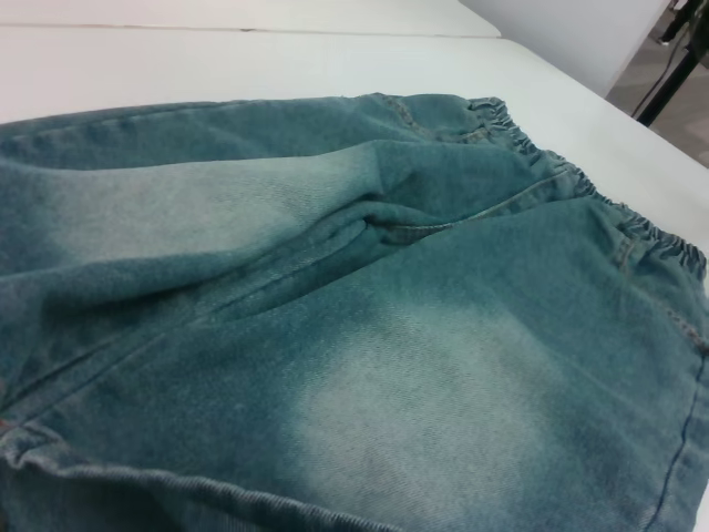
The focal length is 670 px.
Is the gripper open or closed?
The gripper isn't visible in this photo, so I can't tell.
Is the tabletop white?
Yes, the tabletop is white.
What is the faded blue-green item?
A denim garment
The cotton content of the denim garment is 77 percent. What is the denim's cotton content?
The denim garment's cotton content is 77 percent.
Tell me which of the dark stand leg located at (667,90) and the shorts located at (388,334) is more distant from the lens.
dark stand leg
Depth estimate for point (365,84), please. Report lengths in metres.
0.572
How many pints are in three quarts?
Six pints
